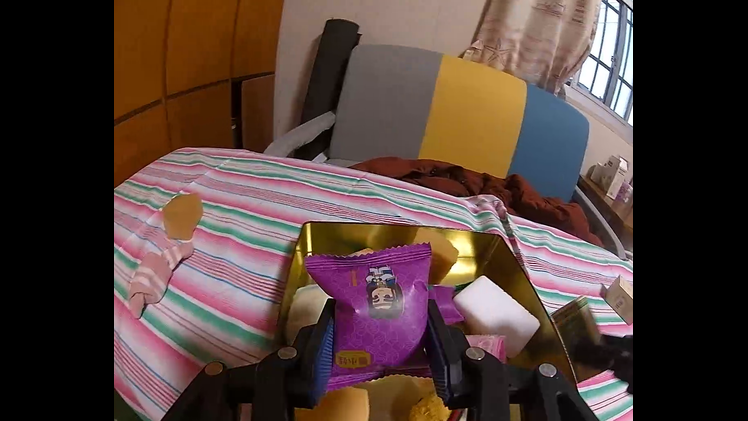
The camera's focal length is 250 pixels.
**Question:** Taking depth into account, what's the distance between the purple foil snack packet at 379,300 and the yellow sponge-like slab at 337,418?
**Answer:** Roughly 12.2 centimetres

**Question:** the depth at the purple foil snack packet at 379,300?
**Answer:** Roughly 9.6 centimetres

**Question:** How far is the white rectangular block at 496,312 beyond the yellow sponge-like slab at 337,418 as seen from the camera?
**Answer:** Roughly 8.6 centimetres

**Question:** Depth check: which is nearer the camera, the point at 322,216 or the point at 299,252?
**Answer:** The point at 299,252

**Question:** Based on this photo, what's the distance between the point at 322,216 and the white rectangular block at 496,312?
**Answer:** Roughly 27.8 centimetres

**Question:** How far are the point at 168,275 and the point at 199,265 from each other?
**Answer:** Roughly 4.8 centimetres

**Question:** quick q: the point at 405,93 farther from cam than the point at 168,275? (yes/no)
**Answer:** Yes

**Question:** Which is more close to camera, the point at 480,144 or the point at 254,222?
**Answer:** The point at 254,222

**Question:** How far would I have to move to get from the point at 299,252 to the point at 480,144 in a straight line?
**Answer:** Roughly 84.2 centimetres

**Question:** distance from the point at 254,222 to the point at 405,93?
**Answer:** Roughly 76.8 centimetres

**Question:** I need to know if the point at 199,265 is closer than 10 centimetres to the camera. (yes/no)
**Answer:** No

